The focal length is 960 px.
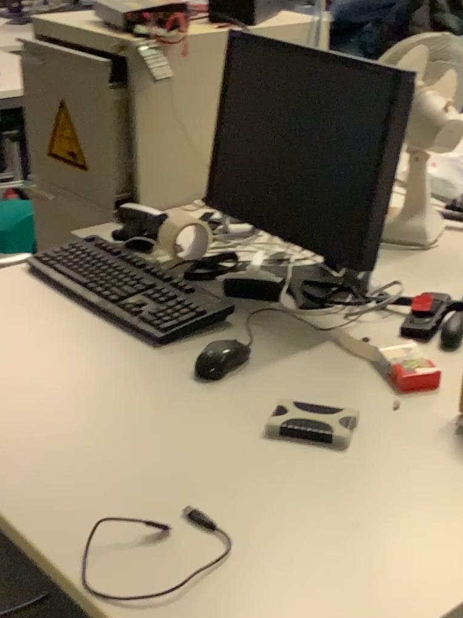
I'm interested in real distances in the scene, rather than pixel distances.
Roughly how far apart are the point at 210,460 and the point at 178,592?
265mm

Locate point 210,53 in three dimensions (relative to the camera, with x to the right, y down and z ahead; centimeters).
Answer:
(-5, -56, 213)

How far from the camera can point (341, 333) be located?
5.38ft

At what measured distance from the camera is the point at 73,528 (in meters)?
1.15

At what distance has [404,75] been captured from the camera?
1.87m

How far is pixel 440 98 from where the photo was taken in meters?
2.01

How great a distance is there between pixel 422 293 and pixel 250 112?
469mm

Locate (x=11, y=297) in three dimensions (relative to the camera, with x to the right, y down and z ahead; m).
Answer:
(-0.40, -0.02, 1.76)

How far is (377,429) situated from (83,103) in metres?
1.15

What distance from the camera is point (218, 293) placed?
1.77 meters

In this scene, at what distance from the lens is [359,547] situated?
1.11 metres

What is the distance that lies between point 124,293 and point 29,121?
72 centimetres

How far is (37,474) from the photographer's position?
125 cm

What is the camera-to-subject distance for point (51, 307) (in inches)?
68.0

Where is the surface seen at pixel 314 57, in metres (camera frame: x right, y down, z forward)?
(0.15, -0.44, 1.69)

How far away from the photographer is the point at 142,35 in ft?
7.14
